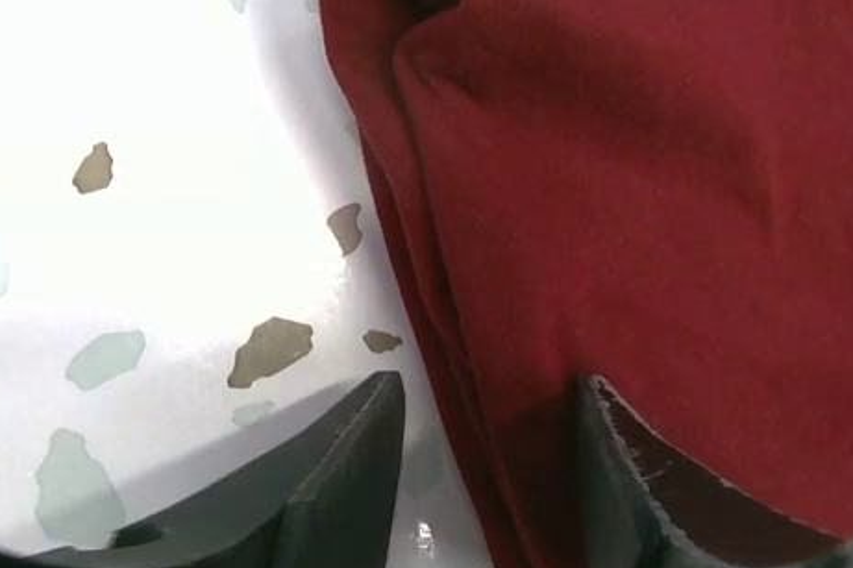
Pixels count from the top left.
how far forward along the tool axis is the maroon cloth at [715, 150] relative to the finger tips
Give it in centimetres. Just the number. 6.0
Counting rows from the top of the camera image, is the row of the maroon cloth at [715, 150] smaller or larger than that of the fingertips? smaller
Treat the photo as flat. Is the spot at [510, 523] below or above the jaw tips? below
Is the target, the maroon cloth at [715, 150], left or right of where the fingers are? right
